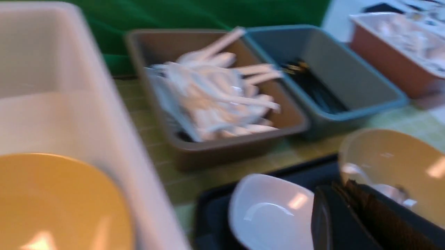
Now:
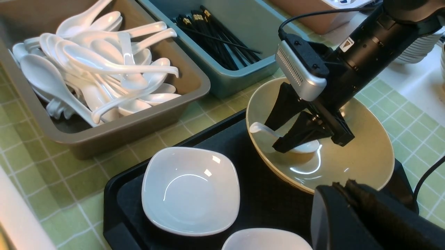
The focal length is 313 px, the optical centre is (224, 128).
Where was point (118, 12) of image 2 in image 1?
[233, 54]
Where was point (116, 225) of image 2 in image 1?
[204, 234]
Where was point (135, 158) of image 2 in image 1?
[225, 179]
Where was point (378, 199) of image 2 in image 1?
on the gripper
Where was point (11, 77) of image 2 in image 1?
[145, 90]
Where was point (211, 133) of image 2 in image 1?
[297, 172]
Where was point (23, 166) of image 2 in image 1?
hidden
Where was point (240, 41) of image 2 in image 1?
[332, 94]
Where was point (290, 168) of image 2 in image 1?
hidden
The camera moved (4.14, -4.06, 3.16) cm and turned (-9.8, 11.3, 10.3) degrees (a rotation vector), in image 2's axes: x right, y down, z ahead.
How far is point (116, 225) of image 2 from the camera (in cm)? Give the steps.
In image 1: (204, 234)
Lens distortion: small
Corrected for the turn = (204, 234) rotated by (9.8, -11.3, -10.3) degrees = (157, 186)
Parallax in x = 157 - 116 = 41 px
Pixels from centre = 157 - 224 = -67 px
Depth = (focal length · move right - pixels from centre · move ahead) / parallax = (313 · 4.14 - (-67) · 3.16) / 41 = (1295.82 - (-211.72)) / 41 = 1507.54 / 41 = 36.8 cm
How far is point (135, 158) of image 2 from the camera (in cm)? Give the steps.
In image 1: (225, 179)
Lens distortion: small
Corrected for the turn = (225, 179) rotated by (9.8, -11.3, -10.3) degrees = (167, 130)
Parallax in x = 167 - 135 = 32 px
Pixels from centre = 167 - 224 = -57 px
Depth = (focal length · move right - pixels from centre · move ahead) / parallax = (313 · 4.14 - (-57) · 3.16) / 32 = (1295.82 - (-180.12)) / 32 = 1475.94 / 32 = 46.1 cm
